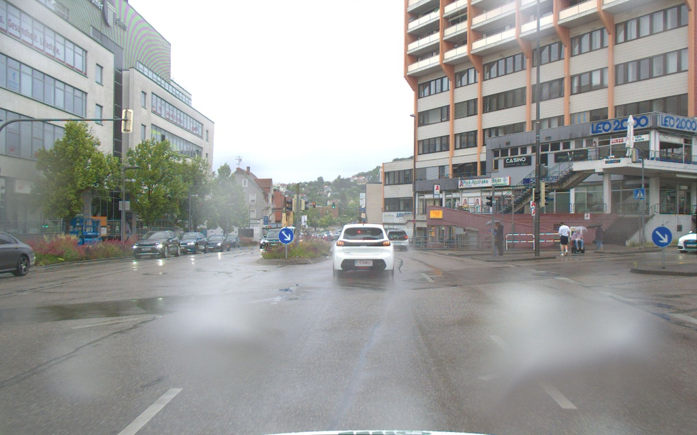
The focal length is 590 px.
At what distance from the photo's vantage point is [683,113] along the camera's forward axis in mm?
55304

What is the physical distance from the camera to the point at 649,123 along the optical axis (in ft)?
152

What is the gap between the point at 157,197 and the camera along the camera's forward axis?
5793cm

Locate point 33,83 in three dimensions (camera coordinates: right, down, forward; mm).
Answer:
(-23532, -9168, 43073)

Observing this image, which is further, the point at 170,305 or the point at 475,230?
the point at 475,230

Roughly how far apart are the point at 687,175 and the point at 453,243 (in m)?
18.8

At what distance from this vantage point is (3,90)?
39172 mm

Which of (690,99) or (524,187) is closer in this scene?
(690,99)

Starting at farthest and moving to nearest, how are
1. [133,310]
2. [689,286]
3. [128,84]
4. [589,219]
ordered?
[128,84], [589,219], [689,286], [133,310]

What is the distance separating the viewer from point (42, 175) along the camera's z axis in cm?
4415

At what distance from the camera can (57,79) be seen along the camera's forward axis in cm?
4645

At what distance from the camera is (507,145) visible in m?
59.1

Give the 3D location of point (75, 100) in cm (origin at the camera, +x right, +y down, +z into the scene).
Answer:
(-2355, -918, 4958)

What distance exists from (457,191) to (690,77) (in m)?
25.2

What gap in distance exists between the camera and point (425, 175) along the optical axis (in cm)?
7915

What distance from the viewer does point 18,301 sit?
11.7 m

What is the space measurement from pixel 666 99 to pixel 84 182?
4774 cm

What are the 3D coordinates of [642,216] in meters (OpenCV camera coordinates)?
(19.81, 0.20, 40.28)

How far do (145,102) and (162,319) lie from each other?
6234cm

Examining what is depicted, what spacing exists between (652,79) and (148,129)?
2056 inches

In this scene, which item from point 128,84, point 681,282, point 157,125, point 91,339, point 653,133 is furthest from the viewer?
point 157,125

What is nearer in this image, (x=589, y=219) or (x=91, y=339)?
(x=91, y=339)

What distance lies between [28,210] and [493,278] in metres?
41.3
